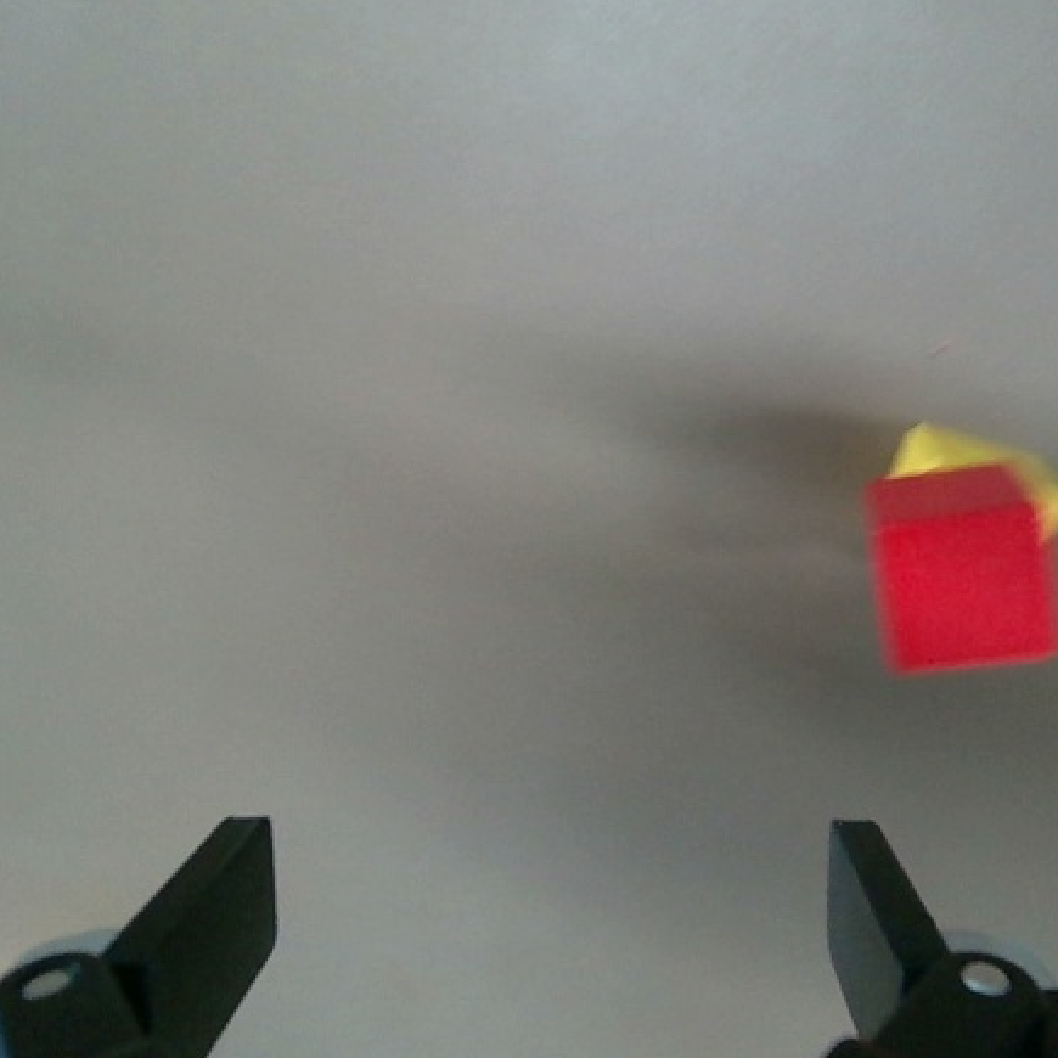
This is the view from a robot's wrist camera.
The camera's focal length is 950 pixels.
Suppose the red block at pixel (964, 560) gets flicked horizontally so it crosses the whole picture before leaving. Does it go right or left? left
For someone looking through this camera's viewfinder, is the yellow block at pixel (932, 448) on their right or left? right
